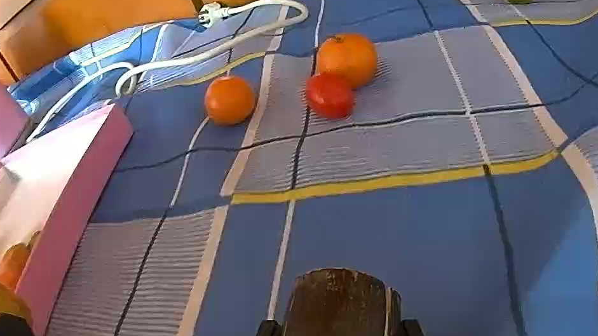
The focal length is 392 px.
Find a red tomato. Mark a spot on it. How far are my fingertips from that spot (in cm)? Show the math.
Where the fingertips would meet: pixel (341, 333), depth ≈ 12.9 cm
Red tomato: pixel (329, 95), depth ≈ 21.4 cm
Forward = object depth − fingertip depth = 21.4 − 12.9 = 8.5 cm
Right of the fingertips ≈ -0.6 cm
Down from the fingertips ≈ -11.1 cm
Straight-line distance = √(forward² + right² + down²) = √(8.5² + (-0.6)² + (-11.1)²) = 14.0 cm
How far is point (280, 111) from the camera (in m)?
0.244
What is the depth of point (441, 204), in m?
0.163
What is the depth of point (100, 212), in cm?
22.6
